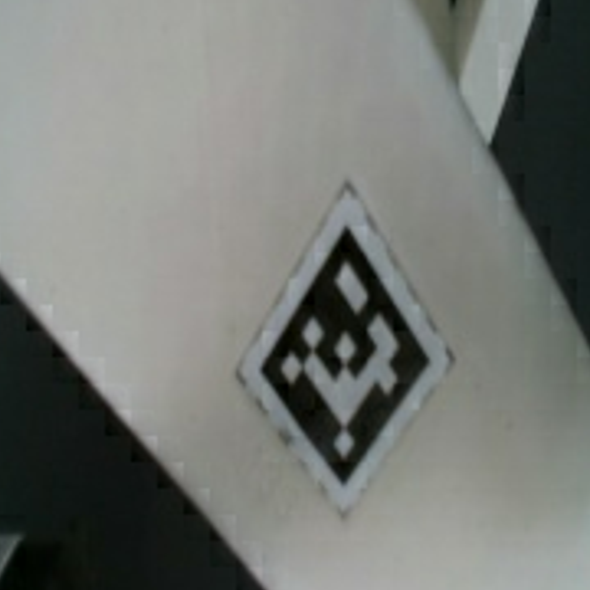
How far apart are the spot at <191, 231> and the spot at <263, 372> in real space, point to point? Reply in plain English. Around 1.7 centimeters.
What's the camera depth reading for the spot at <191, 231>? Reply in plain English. Its depth is about 7.7 centimeters.
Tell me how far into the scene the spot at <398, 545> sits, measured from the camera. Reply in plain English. Somewhere near 9.5 centimeters.
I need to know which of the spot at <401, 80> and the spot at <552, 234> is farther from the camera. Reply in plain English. The spot at <552, 234>, by depth.
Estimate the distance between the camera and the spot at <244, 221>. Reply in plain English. It's roughly 7.6 centimeters from the lens.
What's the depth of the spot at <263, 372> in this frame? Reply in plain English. About 8.4 centimeters.
